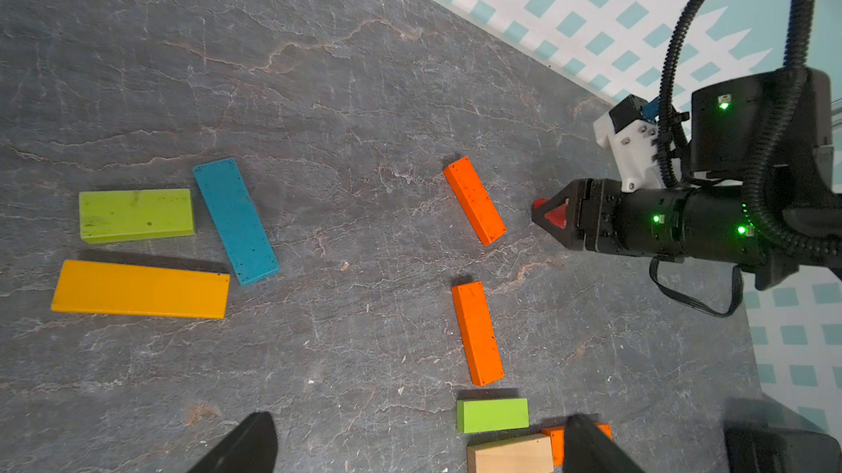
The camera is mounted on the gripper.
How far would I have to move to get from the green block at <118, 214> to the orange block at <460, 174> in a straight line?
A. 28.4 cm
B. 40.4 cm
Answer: A
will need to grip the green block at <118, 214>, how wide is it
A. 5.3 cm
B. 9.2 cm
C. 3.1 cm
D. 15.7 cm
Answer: C
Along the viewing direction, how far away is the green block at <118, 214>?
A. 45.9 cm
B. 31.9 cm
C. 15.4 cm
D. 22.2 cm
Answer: D
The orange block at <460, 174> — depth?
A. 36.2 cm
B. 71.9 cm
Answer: A
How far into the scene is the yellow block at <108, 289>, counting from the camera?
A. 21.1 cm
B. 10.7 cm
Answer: A
